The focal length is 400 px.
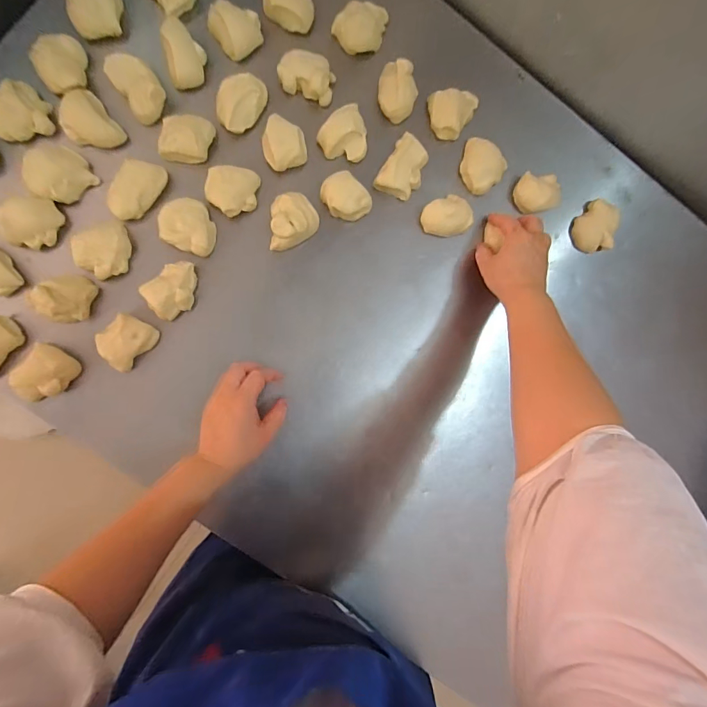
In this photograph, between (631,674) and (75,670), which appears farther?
(75,670)

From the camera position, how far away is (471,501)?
0.54 m

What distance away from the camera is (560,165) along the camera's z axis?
65.3 cm

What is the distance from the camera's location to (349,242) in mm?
558

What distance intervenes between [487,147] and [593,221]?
7.42 inches

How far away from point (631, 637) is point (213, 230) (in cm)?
54.5

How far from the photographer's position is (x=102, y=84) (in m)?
0.51

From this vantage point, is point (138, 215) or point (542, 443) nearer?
point (542, 443)

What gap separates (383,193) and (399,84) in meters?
0.14

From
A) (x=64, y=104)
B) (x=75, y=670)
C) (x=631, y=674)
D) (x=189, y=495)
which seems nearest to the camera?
(x=631, y=674)

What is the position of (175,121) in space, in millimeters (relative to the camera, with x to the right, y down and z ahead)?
(-224, -291, 498)

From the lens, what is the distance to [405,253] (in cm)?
55.9

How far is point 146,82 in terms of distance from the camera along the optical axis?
19.26 inches

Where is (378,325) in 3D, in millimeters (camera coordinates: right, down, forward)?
(36, -39, 560)

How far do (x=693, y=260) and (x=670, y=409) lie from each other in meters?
0.23

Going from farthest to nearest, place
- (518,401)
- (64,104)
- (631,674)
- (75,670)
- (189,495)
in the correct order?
(64,104)
(189,495)
(518,401)
(75,670)
(631,674)

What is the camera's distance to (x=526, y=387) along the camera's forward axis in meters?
0.37

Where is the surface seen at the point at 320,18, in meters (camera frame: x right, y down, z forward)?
(-0.046, -0.465, 0.549)

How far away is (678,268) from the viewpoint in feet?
2.00

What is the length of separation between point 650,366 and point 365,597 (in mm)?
542

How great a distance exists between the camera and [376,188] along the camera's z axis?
0.55 m

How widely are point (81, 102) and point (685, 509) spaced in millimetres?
712

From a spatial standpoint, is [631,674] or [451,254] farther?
[451,254]
